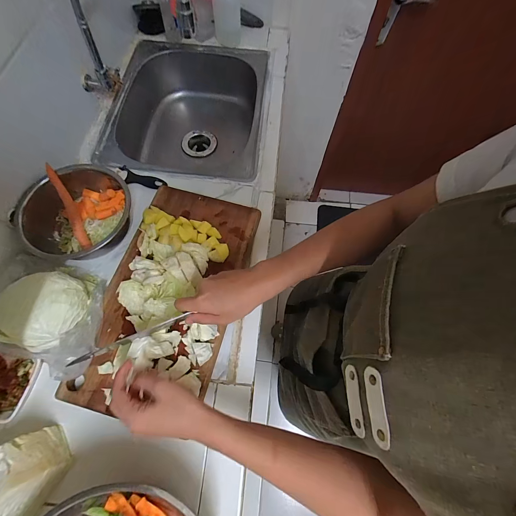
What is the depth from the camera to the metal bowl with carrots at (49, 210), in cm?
50.2
